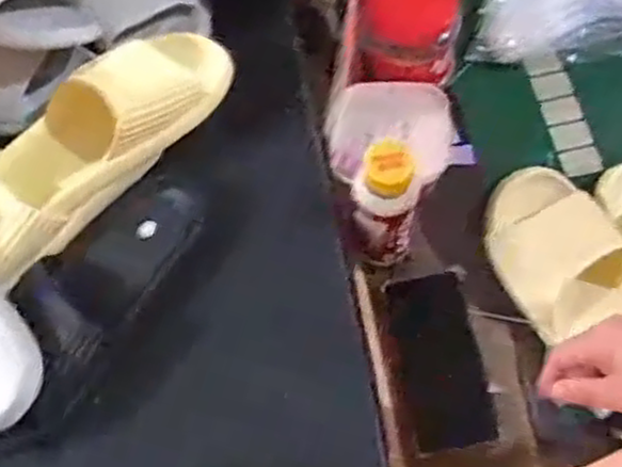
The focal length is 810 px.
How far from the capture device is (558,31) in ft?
2.772

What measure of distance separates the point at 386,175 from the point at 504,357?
22.1 cm

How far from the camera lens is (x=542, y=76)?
0.849 m

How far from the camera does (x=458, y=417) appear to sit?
717 millimetres

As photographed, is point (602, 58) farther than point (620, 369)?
Yes

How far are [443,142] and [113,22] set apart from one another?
33.5 centimetres

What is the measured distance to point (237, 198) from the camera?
724mm

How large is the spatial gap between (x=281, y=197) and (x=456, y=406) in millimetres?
245

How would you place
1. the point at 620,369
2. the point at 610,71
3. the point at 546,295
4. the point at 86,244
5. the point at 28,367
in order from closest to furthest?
the point at 620,369 < the point at 28,367 < the point at 86,244 < the point at 546,295 < the point at 610,71

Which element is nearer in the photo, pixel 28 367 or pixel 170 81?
pixel 28 367

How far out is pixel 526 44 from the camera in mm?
850

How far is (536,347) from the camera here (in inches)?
29.08

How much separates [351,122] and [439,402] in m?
0.273

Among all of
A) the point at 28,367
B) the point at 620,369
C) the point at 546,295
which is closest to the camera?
the point at 620,369

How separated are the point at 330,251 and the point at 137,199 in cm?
18.9

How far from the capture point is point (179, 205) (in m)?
0.698

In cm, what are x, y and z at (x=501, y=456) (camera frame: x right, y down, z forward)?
(16.6, 19.4, 70.4)

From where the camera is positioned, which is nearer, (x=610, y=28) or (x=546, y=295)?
(x=546, y=295)

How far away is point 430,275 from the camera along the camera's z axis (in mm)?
772

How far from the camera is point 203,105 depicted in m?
0.690

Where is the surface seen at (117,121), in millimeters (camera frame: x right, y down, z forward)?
(-160, -93, 665)

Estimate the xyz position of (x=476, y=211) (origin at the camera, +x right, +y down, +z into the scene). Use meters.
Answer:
(0.162, -0.021, 0.789)
